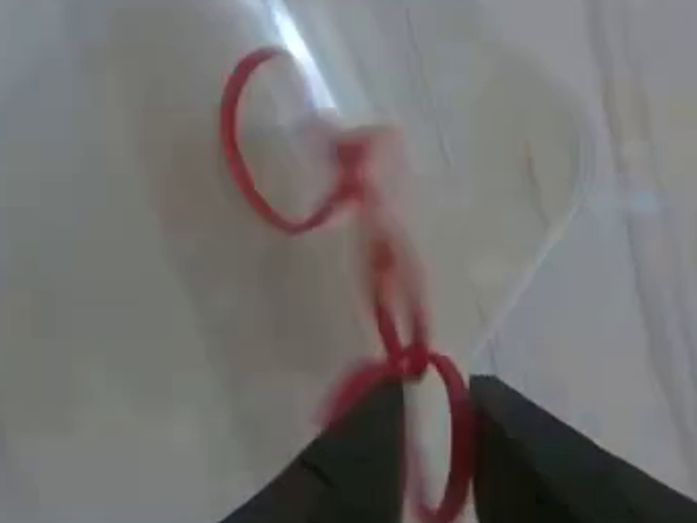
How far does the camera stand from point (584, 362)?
6.90 inches

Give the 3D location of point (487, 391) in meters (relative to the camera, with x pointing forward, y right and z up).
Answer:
(0.097, 0.020, -0.019)

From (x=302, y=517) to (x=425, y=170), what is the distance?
110 millimetres

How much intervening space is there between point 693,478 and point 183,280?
15.5 centimetres

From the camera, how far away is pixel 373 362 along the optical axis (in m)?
0.159

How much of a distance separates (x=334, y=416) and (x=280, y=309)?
2.9cm

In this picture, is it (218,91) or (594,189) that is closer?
(218,91)

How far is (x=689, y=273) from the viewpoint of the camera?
181 mm

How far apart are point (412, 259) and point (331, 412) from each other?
0.135 feet

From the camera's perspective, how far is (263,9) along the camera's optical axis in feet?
0.479

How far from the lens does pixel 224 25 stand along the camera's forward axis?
144 millimetres

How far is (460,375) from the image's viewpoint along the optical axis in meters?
0.161

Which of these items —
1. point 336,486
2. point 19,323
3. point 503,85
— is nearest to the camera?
point 336,486

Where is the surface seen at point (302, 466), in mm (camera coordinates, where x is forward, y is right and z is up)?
(73, -5, -22)

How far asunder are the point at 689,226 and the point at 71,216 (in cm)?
15.5

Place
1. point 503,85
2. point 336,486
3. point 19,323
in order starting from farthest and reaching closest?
1. point 503,85
2. point 19,323
3. point 336,486

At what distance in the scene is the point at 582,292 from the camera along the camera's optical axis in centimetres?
17.3

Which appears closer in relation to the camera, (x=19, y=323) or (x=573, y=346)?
(x=19, y=323)

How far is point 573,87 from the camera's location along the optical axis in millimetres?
166

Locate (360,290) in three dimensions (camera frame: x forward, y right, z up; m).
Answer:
(0.156, 0.003, -0.007)

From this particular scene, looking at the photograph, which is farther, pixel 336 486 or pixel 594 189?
pixel 594 189

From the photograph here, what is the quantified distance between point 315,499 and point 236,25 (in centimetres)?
11.0

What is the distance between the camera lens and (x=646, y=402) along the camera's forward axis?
0.182 m
